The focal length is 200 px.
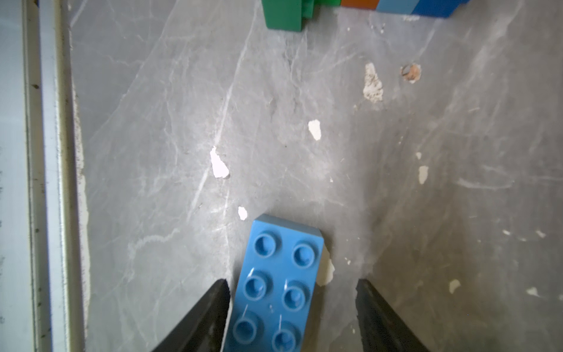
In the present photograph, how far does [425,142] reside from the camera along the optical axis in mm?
103

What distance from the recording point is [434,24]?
0.349 ft

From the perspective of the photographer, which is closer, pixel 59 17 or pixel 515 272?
pixel 515 272

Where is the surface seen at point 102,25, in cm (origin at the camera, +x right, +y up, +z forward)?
(-10.2, 8.0, 11.8)

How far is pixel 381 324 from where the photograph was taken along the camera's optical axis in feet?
0.221

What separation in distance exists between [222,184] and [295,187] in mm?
39

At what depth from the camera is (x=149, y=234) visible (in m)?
0.110

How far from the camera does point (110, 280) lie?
0.109m

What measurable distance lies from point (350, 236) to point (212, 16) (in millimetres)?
136

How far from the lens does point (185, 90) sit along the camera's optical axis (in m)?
0.113

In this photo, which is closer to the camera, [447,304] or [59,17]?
[447,304]

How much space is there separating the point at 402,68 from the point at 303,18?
0.197 feet

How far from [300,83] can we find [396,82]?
52 millimetres

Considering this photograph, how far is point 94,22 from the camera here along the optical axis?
119 millimetres

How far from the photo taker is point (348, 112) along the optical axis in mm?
107

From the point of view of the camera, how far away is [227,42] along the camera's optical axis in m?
0.113

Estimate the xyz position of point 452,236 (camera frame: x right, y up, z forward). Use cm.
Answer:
(8.8, -2.9, 10.0)

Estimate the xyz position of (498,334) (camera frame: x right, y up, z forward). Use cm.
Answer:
(10.9, -7.5, 9.6)

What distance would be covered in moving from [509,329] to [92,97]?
24.9 centimetres

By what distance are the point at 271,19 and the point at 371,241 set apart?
4.69 inches
